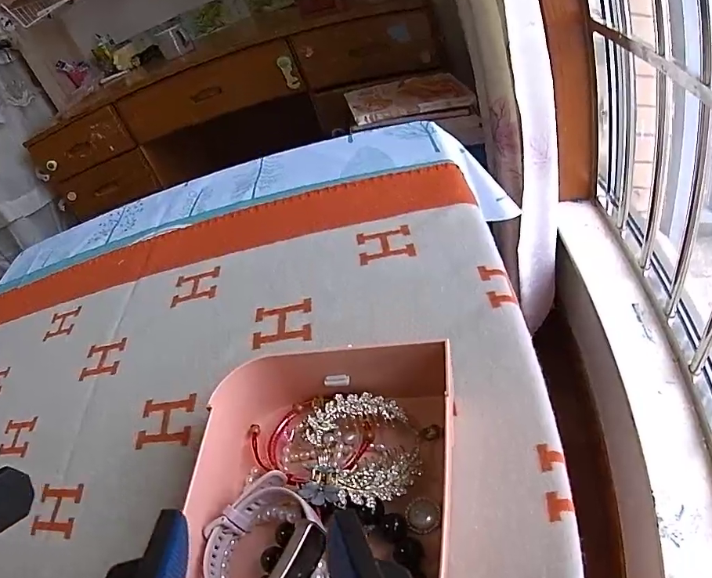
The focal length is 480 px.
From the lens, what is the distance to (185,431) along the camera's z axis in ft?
0.98

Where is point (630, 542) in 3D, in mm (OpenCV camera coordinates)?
(446, 344, 575)

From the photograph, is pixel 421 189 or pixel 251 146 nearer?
pixel 421 189

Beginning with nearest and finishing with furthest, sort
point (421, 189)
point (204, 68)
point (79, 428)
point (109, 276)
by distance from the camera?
point (79, 428), point (421, 189), point (109, 276), point (204, 68)

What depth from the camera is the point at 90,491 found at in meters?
0.28

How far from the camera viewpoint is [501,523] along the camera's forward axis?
0.21 m

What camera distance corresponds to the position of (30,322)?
0.47 metres

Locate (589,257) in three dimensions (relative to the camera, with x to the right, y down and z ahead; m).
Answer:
(0.451, -0.082, 0.849)

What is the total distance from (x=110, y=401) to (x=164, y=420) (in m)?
0.07

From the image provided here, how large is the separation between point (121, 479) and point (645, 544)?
2.162 feet

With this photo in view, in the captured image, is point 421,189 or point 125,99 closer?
point 421,189

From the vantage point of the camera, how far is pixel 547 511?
0.21 m

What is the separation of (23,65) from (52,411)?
150.5cm

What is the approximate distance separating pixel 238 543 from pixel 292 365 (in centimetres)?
10.5

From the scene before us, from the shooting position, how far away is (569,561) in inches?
7.44

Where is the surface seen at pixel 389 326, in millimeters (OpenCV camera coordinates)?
(23, 25, 330)

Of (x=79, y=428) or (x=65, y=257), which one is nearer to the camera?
(x=79, y=428)

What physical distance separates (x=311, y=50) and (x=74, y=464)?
3.434 ft

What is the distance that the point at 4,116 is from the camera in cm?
116.7

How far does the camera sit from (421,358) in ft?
0.83

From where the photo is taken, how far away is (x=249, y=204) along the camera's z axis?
51.3 centimetres

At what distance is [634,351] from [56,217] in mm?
1616

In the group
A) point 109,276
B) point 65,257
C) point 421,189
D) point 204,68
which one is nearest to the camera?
point 421,189
